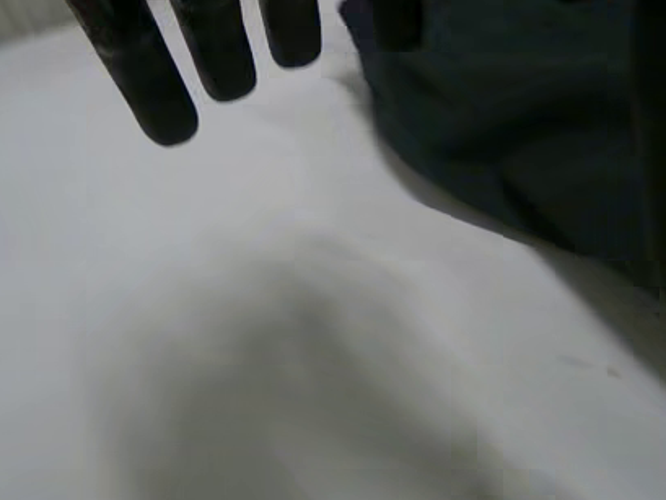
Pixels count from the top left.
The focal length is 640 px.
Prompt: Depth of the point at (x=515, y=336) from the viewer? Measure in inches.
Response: 9.2 inches

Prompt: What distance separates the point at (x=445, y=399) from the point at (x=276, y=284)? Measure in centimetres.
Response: 9.1 centimetres

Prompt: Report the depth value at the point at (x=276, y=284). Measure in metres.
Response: 0.273 metres

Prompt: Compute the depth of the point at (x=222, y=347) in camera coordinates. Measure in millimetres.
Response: 250 millimetres

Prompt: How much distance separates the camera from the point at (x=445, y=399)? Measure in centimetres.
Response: 21.9 centimetres

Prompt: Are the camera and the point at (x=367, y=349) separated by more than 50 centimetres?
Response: no

